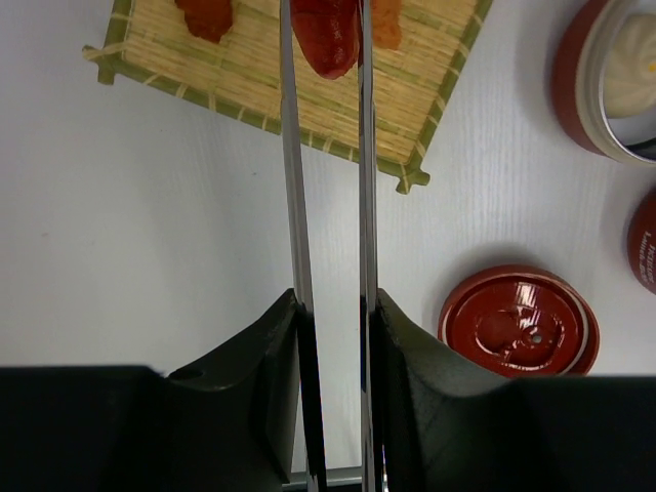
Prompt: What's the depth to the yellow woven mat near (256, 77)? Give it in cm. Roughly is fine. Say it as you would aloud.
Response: twenty-six centimetres

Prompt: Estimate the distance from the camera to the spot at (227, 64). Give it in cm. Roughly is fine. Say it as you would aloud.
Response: twenty-five centimetres

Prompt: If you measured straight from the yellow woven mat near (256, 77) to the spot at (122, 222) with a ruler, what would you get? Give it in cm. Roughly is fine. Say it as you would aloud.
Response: fifteen centimetres

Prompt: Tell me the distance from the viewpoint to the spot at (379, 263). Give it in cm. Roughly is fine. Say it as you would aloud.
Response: thirty-two centimetres

